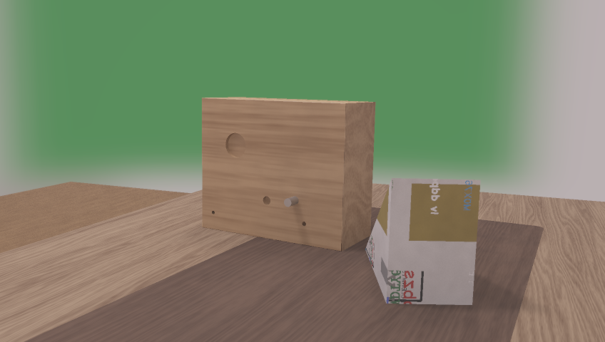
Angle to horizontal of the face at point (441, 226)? around 90°
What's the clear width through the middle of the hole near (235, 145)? around 0.03 m
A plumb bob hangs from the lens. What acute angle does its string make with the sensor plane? around 8°
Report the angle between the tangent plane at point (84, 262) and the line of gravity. around 90°
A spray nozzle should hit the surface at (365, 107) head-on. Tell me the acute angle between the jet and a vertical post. around 90°
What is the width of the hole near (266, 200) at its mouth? around 0.01 m
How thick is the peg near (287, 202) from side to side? around 0.01 m
